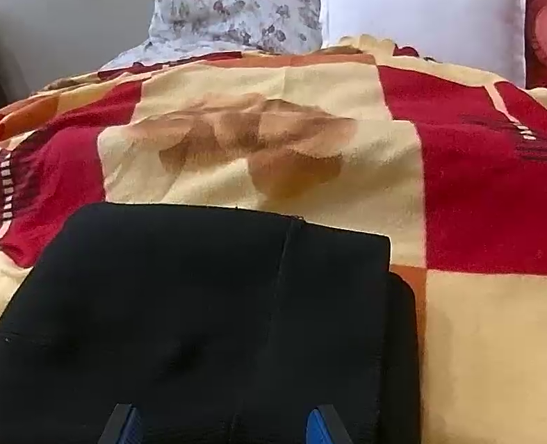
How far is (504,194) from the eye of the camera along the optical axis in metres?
0.25

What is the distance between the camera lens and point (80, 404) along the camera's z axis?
0.16 m

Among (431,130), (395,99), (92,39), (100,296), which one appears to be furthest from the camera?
(92,39)

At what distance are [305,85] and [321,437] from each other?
0.37 metres

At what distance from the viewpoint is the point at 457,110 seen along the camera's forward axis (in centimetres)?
38.7

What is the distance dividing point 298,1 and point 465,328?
777 millimetres

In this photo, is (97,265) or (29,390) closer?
(29,390)

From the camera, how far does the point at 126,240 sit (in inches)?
8.51

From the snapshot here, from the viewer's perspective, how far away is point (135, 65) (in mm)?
738

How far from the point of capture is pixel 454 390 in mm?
195

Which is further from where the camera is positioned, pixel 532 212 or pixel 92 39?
pixel 92 39

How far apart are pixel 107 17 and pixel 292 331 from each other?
143.9 centimetres

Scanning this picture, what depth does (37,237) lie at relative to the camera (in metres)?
0.34

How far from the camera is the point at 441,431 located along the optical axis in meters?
0.18

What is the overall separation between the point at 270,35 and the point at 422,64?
0.46 metres

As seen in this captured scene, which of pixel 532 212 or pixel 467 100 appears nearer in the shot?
pixel 532 212

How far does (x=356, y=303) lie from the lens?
0.19 meters

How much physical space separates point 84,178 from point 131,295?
0.649 ft

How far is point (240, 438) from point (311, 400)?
0.03 metres

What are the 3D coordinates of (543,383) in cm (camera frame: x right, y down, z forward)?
(15.1, 7.8, 18.8)

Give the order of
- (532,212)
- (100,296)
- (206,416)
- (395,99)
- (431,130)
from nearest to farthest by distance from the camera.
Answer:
(206,416)
(100,296)
(532,212)
(431,130)
(395,99)

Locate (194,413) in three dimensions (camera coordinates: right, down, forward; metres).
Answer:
(-0.030, 0.076, 0.156)

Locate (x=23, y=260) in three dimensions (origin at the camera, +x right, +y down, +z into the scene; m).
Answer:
(-0.212, 0.026, 0.322)
